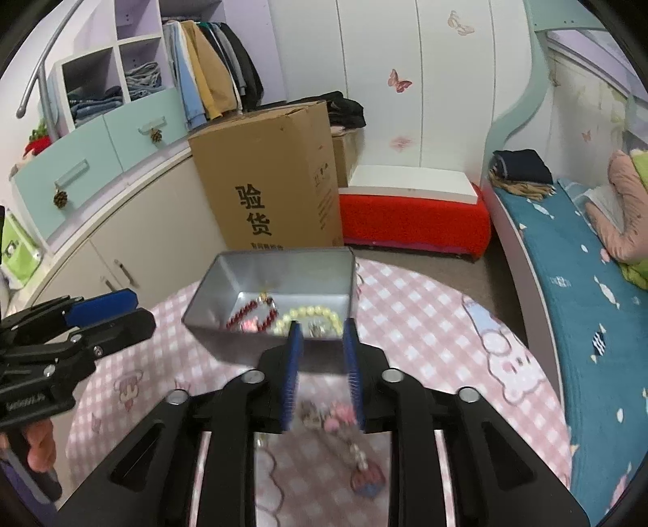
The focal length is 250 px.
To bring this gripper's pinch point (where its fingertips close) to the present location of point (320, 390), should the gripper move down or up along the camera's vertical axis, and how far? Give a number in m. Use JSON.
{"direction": "down", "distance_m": 0.070}

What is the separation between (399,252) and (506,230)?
61.8 centimetres

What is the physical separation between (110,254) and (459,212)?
4.569 ft

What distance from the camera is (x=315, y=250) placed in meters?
0.236

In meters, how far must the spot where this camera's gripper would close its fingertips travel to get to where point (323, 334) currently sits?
0.113

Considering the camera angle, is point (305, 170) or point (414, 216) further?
point (414, 216)

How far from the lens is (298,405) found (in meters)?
0.194

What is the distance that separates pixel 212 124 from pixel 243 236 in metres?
0.528

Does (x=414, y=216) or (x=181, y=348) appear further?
(x=414, y=216)

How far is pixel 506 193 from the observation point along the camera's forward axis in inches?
36.19

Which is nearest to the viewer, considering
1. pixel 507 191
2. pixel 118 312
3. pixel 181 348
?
pixel 118 312

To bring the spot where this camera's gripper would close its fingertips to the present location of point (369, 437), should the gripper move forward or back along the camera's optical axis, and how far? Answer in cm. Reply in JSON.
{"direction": "forward", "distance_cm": 3.6}

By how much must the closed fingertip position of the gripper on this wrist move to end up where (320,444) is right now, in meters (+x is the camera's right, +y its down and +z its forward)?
(0.000, 0.105, 0.037)

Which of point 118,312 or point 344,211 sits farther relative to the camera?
point 344,211

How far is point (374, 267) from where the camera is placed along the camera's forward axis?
0.302m

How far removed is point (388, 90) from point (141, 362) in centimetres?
144.3

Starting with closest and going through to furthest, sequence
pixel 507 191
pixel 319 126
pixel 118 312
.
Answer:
pixel 118 312
pixel 319 126
pixel 507 191

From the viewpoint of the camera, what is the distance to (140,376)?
224mm

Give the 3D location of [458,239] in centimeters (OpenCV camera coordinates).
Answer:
(70.5, -15.5, 113.1)

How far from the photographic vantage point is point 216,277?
249mm

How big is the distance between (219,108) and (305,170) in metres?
0.538

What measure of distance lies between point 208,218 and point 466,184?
4.127 feet

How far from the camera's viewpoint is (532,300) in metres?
0.599

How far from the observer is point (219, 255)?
25.4cm

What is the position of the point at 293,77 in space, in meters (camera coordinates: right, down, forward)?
(-0.146, -1.072, 1.089)

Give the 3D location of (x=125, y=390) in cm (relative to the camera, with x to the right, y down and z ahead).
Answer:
(-23.6, 14.7, 20.9)

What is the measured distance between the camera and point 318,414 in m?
0.186
